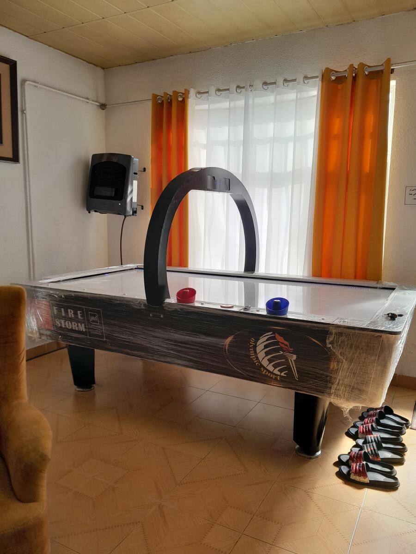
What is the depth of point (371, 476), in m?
2.078
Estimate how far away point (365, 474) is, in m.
2.078
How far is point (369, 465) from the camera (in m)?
2.172
